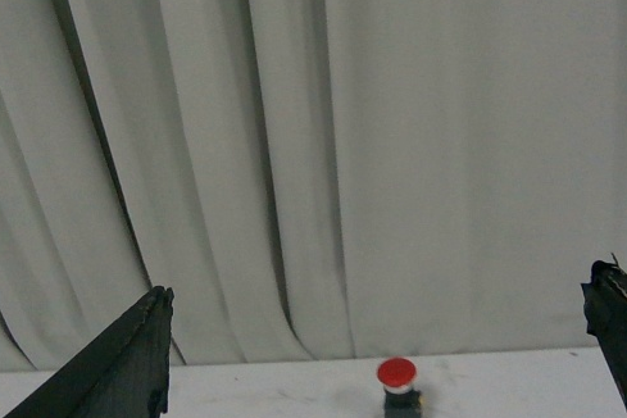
To grab the red-capped button, do I steer left or right?

Right.

The red-capped button: does the gripper go up or down in its camera picture to point straight at it?

Down.

How far off is the red-capped button from whoever took this picture in centimeters?

About 48.3cm.

